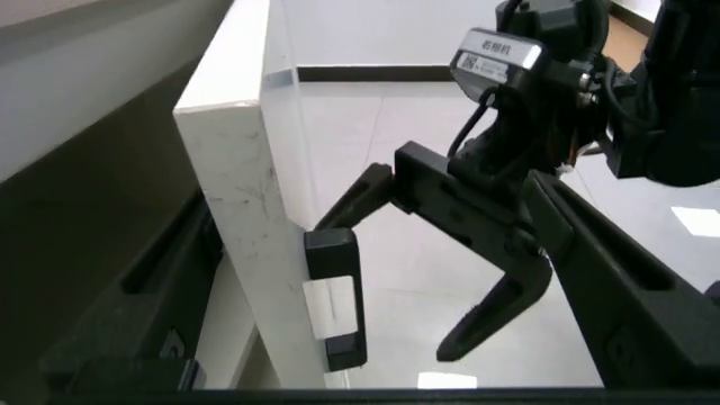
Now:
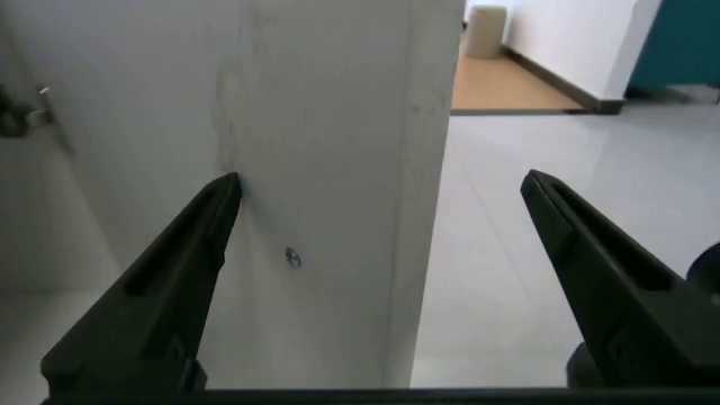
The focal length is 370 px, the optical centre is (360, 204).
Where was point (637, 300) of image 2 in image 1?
on the gripper
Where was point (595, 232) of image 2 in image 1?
on the gripper
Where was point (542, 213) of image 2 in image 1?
on the gripper
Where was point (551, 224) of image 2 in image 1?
on the gripper
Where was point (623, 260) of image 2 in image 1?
on the gripper
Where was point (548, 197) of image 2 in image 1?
on the gripper
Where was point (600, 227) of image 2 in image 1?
on the gripper
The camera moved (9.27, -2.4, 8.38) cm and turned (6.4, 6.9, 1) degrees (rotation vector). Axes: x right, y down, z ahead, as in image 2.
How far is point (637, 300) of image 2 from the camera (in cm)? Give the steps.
In image 1: it moves with the camera, so can't triangulate
Estimated depth ≈ 7.3 cm
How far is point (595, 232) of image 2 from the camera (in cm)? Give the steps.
In image 1: it moves with the camera, so can't triangulate
Estimated depth ≈ 9.4 cm
